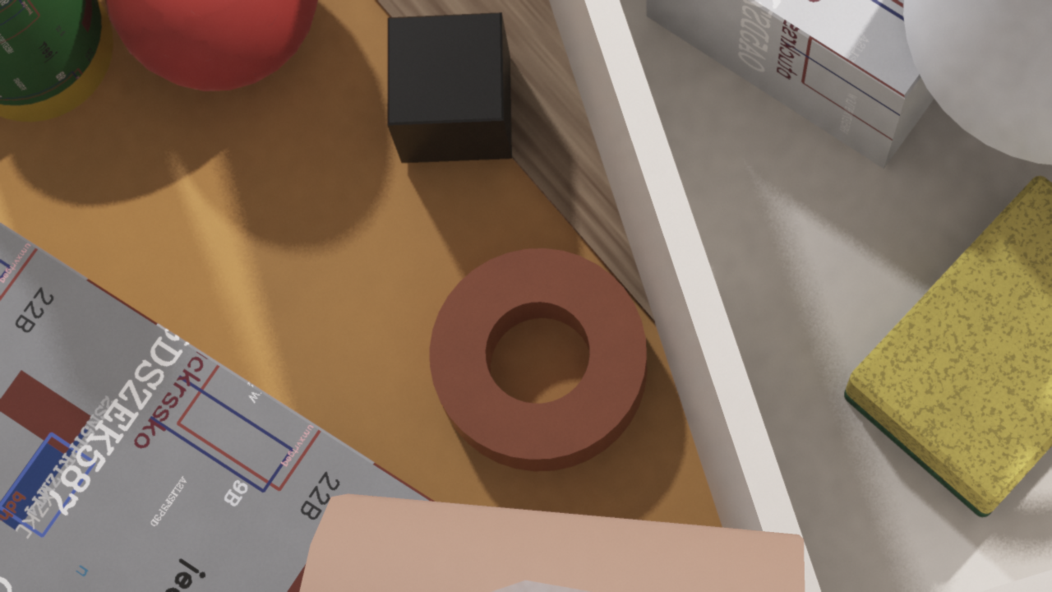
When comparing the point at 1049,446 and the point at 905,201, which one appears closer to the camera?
the point at 1049,446

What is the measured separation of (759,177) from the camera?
25.55 inches

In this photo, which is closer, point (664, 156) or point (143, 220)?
point (664, 156)

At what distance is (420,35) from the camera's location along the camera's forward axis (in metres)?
0.632

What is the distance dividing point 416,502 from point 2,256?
228 millimetres

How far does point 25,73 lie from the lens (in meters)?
0.638

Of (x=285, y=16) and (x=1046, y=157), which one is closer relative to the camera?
(x=1046, y=157)

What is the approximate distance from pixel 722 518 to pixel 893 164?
0.128 metres

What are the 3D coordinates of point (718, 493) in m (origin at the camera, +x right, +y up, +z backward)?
(0.057, -0.058, -0.598)

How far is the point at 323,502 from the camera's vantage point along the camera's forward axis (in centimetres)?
57.3

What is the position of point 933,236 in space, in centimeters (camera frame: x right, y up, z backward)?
(12.8, 1.9, -64.0)

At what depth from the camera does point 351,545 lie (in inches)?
15.65

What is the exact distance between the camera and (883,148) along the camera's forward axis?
0.631 meters

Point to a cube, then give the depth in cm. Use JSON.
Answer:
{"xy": [449, 87], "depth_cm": 62.6}

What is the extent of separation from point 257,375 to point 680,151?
0.153 meters

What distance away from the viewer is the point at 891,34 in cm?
59.4

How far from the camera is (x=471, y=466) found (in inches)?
24.90
